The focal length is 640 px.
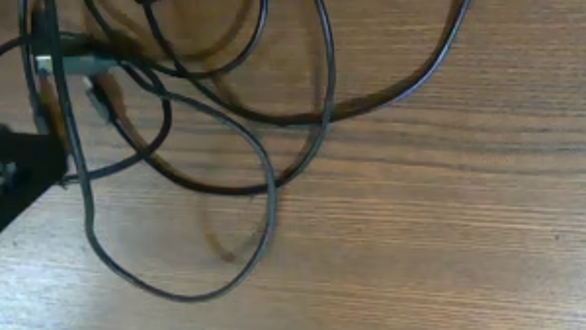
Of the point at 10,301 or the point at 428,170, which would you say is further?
the point at 10,301

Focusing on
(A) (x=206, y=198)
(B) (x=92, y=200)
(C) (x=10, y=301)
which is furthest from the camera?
(C) (x=10, y=301)

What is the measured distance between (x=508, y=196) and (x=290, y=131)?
4.40 inches

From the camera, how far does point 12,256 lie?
0.407m

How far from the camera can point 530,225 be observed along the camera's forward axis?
0.299 meters

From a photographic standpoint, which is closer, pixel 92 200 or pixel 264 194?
pixel 264 194

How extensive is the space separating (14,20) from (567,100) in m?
0.292

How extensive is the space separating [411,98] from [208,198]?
0.125 metres

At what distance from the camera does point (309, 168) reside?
32.6 cm

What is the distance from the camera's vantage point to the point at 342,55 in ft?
0.992

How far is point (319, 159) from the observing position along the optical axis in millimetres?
322

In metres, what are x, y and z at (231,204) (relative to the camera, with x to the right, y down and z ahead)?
(-0.033, 0.021, 0.346)

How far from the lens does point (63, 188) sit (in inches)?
14.90

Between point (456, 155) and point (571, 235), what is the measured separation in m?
0.066

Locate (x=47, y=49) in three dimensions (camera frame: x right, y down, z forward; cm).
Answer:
(-13.4, -6.4, 35.1)

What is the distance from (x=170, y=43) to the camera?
12.95 inches

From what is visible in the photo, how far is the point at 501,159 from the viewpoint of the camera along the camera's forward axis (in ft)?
0.964

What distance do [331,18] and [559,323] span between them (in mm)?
187

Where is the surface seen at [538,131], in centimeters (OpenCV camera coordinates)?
(11.3, -1.5, 28.5)

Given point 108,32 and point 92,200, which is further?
point 92,200

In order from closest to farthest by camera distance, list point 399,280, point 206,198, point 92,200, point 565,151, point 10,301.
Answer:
1. point 565,151
2. point 399,280
3. point 206,198
4. point 92,200
5. point 10,301

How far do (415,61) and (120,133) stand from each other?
0.167 meters

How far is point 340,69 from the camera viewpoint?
30.5cm
